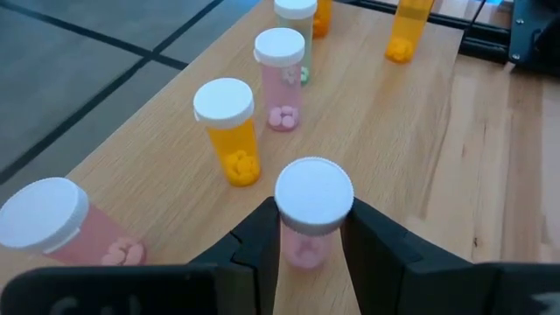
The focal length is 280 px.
### To stretch a string straight from the camera to one object, which needs the shorter string, the orange bottle seen at (321, 18) or the pink bottle seen at (281, 42)?
the pink bottle

### In a re-render with exponential distance fog, which would show weaker contrast, the orange bottle seen at (321, 18) or the pink bottle seen at (281, 42)?
the orange bottle

### For a loop over y counting down from height-1 in top-left-origin pixel coordinates, which is reached first, the white cap seen at (313, 191) or the pink bottle seen at (281, 42)?
the white cap

### Sweeping a ruler's edge bottom-to-top across the picture, which object does it meet first, the orange bottle seen at (321, 18) or the white cap seen at (313, 191)?
the white cap

